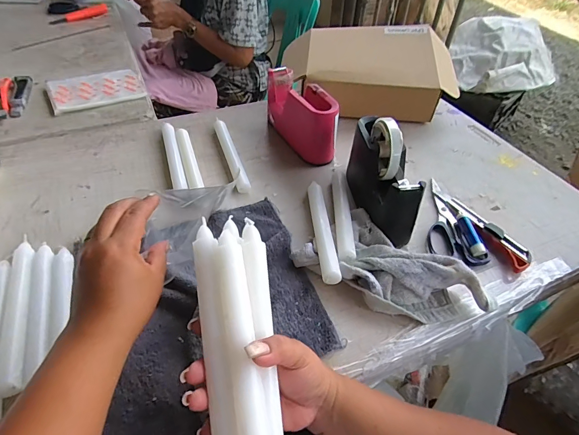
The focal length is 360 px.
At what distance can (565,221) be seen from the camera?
21.45 inches

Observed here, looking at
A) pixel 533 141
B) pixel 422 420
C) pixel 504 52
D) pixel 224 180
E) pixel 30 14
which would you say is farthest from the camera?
pixel 533 141

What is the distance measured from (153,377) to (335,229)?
0.924 feet

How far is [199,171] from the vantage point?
585 millimetres

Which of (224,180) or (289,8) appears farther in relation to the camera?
(289,8)

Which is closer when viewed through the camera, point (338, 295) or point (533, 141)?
point (338, 295)

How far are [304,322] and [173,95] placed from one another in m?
0.926

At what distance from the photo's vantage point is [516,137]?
213.3 cm

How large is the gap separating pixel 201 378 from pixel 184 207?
0.987 ft

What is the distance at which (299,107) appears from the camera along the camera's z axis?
0.594 m

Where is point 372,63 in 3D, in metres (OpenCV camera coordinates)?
(0.169, -0.313, 0.721)

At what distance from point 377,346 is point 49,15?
1271 millimetres

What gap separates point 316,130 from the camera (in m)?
0.588

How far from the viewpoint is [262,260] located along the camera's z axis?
32.1cm

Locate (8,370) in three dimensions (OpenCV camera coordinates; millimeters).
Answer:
(-272, 148, 344)

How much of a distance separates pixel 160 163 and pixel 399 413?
0.502 metres

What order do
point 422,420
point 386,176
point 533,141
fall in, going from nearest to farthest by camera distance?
1. point 422,420
2. point 386,176
3. point 533,141

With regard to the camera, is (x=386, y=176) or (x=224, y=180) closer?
(x=386, y=176)

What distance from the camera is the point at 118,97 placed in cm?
74.8

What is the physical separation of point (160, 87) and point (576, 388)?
1206mm

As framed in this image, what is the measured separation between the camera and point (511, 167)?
0.635 metres

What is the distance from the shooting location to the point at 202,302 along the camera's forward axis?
0.961 feet

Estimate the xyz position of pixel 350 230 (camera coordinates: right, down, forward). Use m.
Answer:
(0.083, 0.017, 0.480)
